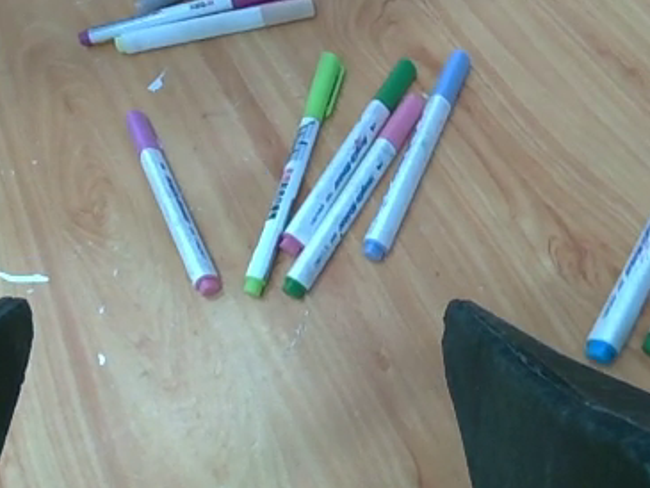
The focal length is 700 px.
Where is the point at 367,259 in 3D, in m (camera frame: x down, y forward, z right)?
(0.007, 0.345, 0.020)

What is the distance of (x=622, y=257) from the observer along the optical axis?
32.7cm

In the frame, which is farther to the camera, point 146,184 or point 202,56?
point 202,56

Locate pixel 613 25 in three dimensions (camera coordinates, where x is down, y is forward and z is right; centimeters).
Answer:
(-11.4, 37.2, 15.0)

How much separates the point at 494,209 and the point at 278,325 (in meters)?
0.119

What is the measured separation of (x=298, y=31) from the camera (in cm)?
40.4

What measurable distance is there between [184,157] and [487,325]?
0.284 meters

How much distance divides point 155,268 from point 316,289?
0.285 feet

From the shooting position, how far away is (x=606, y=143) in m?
0.348

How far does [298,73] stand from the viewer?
1.289 ft

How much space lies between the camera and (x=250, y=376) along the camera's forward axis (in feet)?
1.086

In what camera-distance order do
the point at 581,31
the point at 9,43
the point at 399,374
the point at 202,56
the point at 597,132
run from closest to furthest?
the point at 399,374
the point at 597,132
the point at 581,31
the point at 202,56
the point at 9,43

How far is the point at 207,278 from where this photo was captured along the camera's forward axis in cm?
34.3

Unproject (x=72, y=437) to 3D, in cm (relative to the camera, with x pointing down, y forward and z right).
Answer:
(9.5, 33.3, -12.4)

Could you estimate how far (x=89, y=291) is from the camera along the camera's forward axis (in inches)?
14.23

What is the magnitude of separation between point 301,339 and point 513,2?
21.9cm

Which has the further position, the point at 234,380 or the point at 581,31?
the point at 581,31

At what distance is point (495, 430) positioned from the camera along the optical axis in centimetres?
12.1

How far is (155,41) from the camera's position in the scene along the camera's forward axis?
0.411m

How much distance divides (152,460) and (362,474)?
0.324 feet

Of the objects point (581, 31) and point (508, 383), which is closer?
point (508, 383)

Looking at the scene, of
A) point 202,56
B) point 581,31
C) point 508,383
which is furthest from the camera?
point 202,56

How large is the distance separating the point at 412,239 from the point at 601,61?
0.448ft
